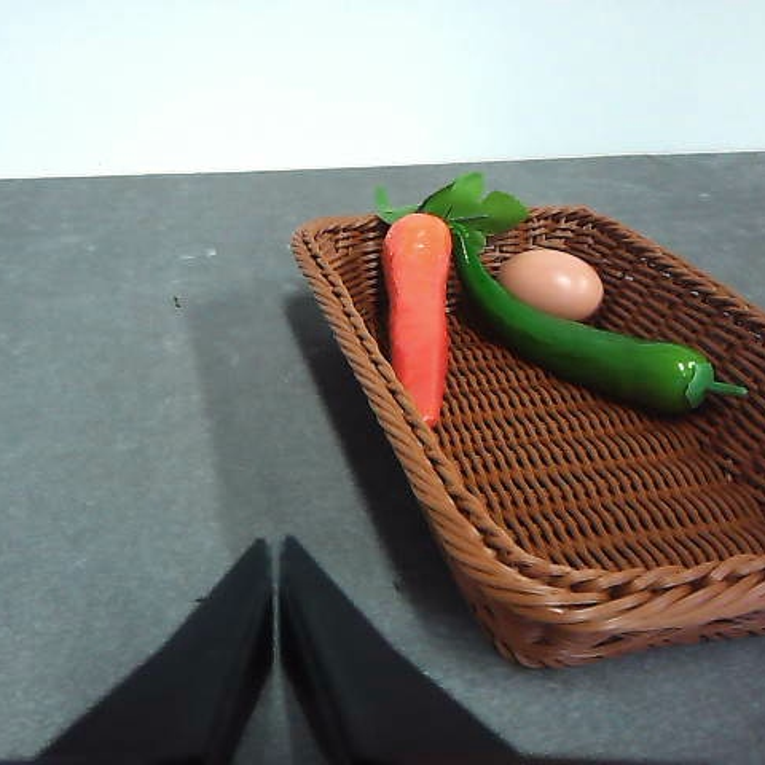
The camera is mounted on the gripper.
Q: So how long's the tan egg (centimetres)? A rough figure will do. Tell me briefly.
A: It comes to about 6 centimetres.
